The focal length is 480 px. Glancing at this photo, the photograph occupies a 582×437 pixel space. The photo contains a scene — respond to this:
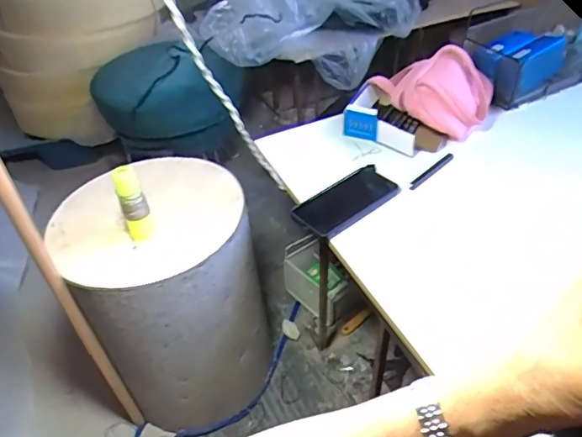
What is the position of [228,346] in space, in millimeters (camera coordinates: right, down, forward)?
(-102, 209, 787)

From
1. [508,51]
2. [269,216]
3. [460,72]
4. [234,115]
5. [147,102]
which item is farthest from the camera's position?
[269,216]

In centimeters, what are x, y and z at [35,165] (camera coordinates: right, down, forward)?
(-68.8, -14.4, 130.2)

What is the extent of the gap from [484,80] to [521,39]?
0.475 feet

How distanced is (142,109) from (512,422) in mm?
965

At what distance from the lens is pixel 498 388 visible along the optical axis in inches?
8.84

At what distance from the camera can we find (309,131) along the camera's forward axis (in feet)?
3.19

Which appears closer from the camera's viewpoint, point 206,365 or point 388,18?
point 206,365

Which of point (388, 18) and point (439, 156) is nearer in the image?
point (439, 156)

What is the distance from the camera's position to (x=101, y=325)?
2.279 feet

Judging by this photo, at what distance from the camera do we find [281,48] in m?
1.10

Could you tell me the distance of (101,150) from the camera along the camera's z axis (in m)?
1.31

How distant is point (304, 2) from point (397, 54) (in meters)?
0.41

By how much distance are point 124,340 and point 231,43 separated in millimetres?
686

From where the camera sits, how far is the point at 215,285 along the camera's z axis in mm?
703

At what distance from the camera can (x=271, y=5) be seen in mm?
1043

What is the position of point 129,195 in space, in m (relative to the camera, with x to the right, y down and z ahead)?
(-0.212, -0.030, 0.633)

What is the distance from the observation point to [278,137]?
3.023 ft

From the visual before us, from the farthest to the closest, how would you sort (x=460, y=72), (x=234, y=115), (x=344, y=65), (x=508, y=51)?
1. (x=344, y=65)
2. (x=508, y=51)
3. (x=460, y=72)
4. (x=234, y=115)

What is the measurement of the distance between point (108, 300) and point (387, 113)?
1.791ft

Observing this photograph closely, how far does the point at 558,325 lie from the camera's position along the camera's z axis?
0.724ft

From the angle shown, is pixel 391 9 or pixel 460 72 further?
pixel 391 9

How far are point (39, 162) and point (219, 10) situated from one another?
2.116ft
